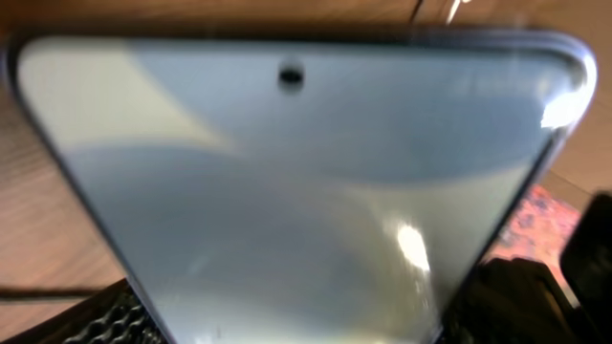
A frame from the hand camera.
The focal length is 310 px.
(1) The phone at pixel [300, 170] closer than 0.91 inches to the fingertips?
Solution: No
